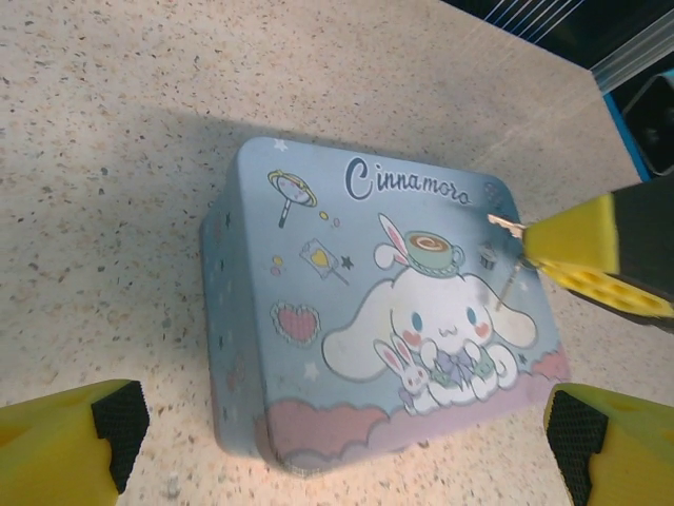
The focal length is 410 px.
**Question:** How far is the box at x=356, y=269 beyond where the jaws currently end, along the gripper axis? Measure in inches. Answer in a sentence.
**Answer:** To be level with the box at x=356, y=269, the gripper must still advance 3.2 inches.

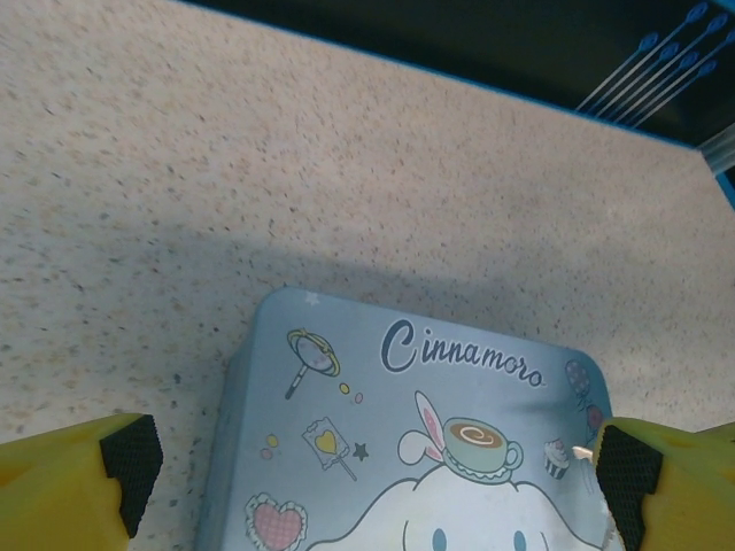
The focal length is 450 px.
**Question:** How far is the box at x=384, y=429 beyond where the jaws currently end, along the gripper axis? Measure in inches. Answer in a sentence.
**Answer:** To be level with the box at x=384, y=429, the gripper must still advance 1.9 inches.

